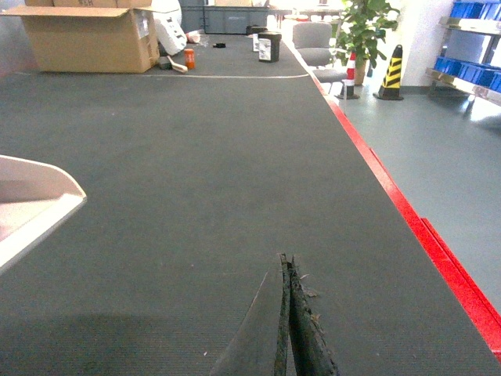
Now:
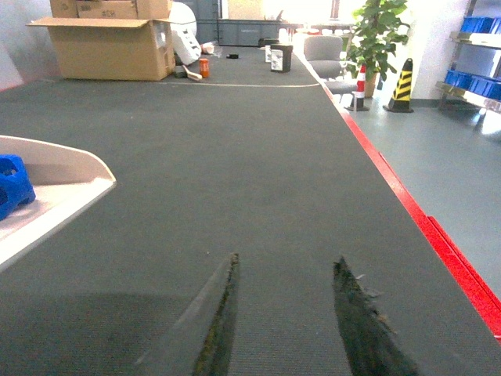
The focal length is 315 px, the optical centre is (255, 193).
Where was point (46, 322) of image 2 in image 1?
[14, 353]
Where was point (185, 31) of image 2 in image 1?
[170, 20]
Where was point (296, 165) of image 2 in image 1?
[285, 164]
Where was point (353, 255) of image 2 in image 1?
[345, 264]
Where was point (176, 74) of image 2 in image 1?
[160, 66]
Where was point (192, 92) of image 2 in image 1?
[177, 84]
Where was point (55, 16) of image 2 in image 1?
[28, 5]
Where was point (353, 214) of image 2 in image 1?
[344, 217]
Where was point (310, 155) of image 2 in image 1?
[299, 152]
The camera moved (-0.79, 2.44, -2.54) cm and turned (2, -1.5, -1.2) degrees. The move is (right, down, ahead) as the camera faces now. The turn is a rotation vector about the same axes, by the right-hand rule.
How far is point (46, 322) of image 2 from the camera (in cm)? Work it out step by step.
Match in image 1: (14, 353)
Lens distortion: small
Without the rotation = (14, 353) rotated by (-2, 1.5, 1.2) degrees = (19, 359)
Parallax in y = 359 - 322 = 37 px
Pixels from centre = 359 - 193 = 166 px
Depth = (focal length * move down - pixels from centre * move ahead) / parallax = (315 * 2.44 - 166 * (-2.54)) / 37 = (768.6 - (-421.64)) / 37 = 1190.24 / 37 = 32.2 cm
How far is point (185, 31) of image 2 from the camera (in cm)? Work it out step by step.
Match in image 1: (170, 20)
Lens distortion: small
Without the rotation = (170, 20) rotated by (-2, 1.5, 1.2) degrees = (184, 34)
Parallax in y = 34 - 31 = 3 px, too small to triangulate
Depth ≈ 189.3 cm
